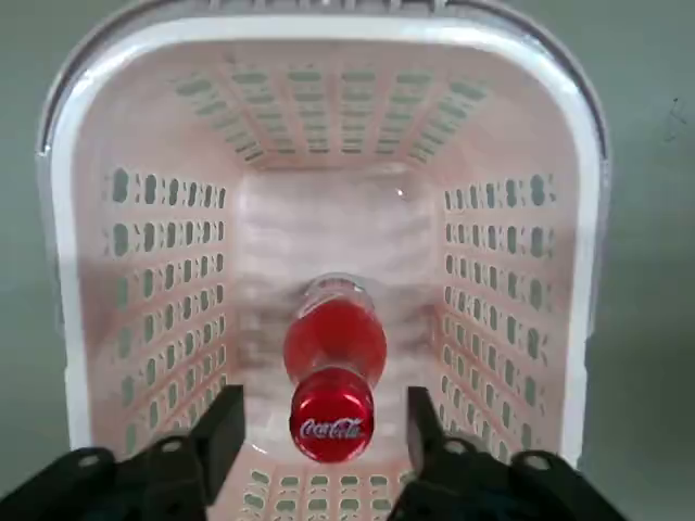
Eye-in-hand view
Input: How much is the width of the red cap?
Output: 0.025 m.
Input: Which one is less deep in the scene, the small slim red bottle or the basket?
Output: The small slim red bottle.
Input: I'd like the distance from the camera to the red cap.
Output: 0.125 m.
